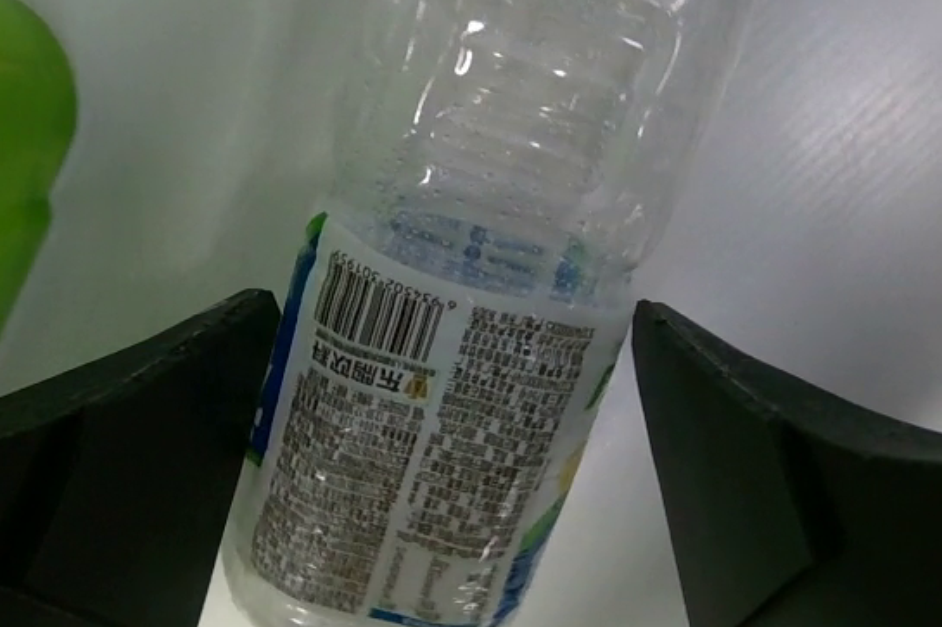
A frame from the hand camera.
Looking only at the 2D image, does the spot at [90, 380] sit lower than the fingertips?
yes
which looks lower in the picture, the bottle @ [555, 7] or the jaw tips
the jaw tips
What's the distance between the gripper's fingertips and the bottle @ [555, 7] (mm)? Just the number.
77
